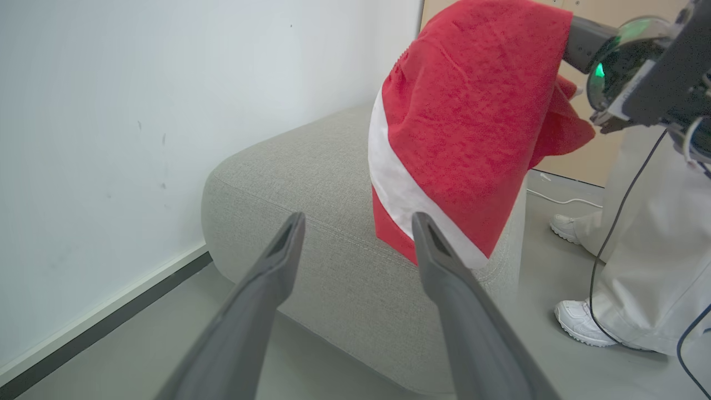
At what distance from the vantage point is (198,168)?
609mm

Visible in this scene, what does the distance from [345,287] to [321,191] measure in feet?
0.500

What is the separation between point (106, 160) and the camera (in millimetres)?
451

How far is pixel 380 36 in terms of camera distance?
1087 millimetres

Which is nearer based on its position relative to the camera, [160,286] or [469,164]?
[469,164]

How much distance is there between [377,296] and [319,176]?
0.217 meters

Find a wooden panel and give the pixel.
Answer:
(578, 161)

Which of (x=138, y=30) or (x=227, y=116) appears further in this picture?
(x=227, y=116)

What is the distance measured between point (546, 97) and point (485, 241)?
0.117m

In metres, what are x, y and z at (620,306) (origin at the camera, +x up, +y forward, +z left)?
(-0.208, 0.553, -0.573)

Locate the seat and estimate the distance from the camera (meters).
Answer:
(323, 195), 0.424 meters

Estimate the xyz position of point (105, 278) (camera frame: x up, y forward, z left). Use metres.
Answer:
(-0.135, 0.507, 0.499)

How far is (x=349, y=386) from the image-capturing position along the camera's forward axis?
510mm

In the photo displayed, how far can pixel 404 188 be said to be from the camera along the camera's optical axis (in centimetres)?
22.9

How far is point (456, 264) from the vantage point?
0.087 metres

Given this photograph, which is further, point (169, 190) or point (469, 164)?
point (169, 190)

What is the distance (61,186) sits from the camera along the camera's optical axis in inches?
15.99

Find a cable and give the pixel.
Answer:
(561, 202)

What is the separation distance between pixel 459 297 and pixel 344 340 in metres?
0.418

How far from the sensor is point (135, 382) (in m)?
0.468
